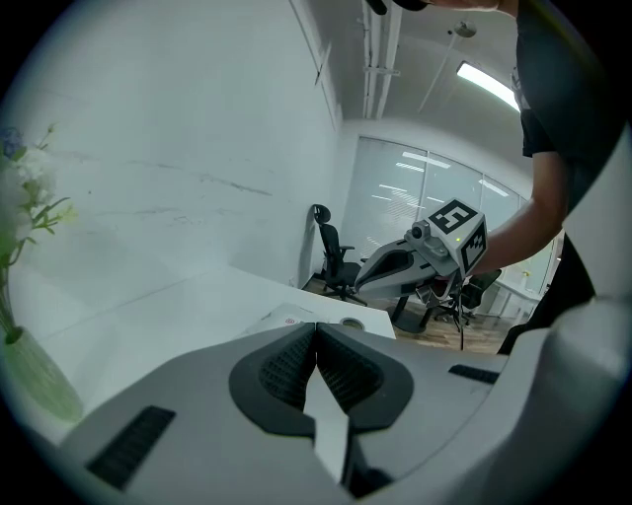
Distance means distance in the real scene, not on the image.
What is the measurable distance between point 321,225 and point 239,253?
1.08 m

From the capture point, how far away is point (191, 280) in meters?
0.38

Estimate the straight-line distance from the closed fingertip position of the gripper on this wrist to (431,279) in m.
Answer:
0.17

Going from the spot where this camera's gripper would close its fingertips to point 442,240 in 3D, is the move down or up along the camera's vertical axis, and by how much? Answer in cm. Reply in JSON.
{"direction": "up", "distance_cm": 6.9}

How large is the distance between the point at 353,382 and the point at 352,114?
3.06 metres

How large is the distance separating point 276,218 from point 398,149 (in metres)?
2.39

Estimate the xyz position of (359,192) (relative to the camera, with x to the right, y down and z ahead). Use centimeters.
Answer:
(68.3, -93.3, 221.0)

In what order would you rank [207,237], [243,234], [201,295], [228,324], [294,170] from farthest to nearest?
[294,170], [243,234], [207,237], [201,295], [228,324]

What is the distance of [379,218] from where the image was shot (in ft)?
7.33

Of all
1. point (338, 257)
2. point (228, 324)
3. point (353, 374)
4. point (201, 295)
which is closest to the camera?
point (353, 374)

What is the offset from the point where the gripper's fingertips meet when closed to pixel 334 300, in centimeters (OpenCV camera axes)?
(5.0, 10.6, 36.1)

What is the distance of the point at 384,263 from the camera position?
0.21 metres

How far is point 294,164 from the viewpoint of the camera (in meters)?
0.92

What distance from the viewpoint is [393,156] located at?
1.99 meters

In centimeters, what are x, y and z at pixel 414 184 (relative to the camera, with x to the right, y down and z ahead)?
(156.4, -107.5, 202.2)

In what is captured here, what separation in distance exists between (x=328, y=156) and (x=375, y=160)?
0.93 meters

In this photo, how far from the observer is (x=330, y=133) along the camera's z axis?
1.50m

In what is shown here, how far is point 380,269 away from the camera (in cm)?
21.3

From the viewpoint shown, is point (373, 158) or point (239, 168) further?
point (373, 158)

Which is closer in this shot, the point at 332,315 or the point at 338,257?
the point at 332,315

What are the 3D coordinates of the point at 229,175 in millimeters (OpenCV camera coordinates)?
(-313, -277, 457)

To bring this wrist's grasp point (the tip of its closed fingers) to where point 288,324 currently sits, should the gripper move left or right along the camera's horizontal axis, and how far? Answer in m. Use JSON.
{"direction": "left", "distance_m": 0.061}

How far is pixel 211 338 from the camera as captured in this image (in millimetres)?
232

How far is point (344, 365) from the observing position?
69 mm

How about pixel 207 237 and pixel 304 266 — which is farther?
pixel 304 266

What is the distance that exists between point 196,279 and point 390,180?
2.59 m

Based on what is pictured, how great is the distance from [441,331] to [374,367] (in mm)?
2586
